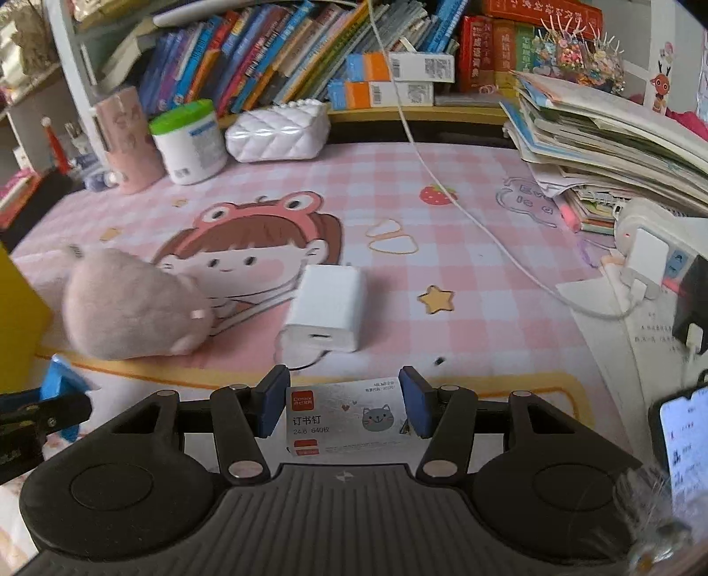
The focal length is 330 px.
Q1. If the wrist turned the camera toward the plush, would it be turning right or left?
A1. left

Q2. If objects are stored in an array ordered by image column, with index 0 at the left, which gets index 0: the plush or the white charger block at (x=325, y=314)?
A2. the plush

